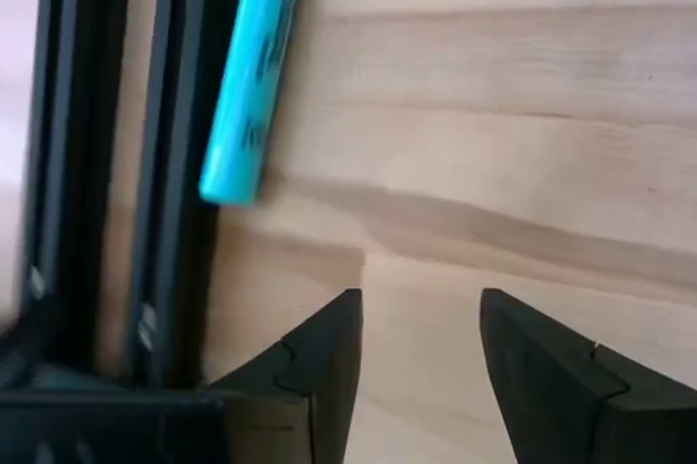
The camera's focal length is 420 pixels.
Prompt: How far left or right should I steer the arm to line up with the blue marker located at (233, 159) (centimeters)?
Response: Roughly 5.4 centimeters left.

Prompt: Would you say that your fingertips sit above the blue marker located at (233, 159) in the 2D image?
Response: No.

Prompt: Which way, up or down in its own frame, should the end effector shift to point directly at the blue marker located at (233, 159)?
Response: It's up in the gripper's frame.

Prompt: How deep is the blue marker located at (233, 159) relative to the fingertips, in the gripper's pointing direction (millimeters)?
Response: 38 millimeters along the approach axis.

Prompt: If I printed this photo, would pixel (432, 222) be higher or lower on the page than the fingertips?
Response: In the photo, pixel (432, 222) appears higher than the fingertips.

